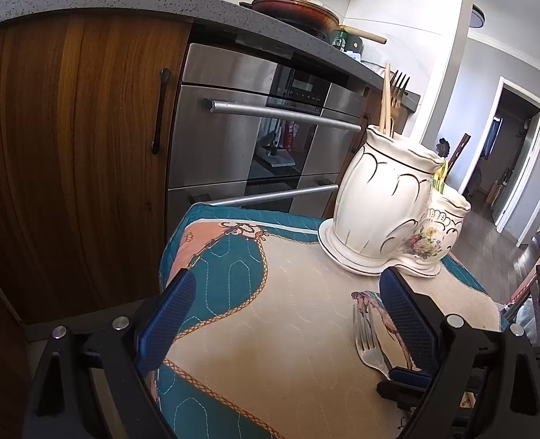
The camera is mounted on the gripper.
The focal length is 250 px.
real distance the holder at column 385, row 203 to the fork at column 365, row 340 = 123 mm.
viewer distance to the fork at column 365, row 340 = 187 mm.
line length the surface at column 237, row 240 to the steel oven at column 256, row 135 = 347 mm.
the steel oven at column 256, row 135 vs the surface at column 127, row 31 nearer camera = The surface at column 127, row 31.
